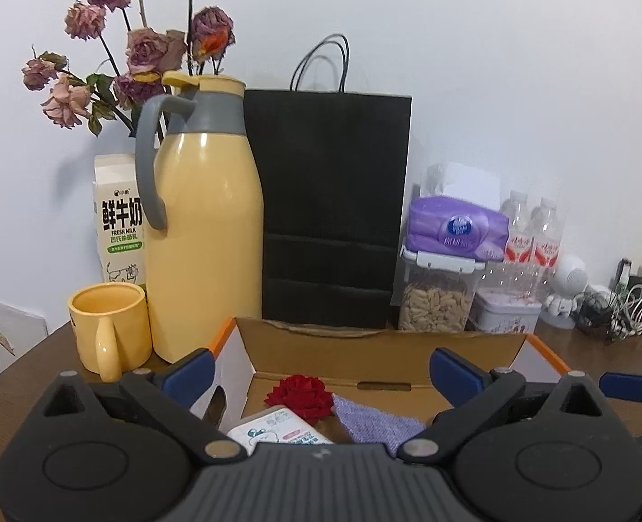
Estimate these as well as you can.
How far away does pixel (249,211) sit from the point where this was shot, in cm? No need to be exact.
34 centimetres

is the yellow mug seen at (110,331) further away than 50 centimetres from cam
No

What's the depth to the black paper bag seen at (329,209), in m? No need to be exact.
0.44 metres

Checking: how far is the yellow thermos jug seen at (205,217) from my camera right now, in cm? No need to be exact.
30 centimetres

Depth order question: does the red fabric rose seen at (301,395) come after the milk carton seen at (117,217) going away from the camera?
No

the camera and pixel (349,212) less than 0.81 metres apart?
Yes

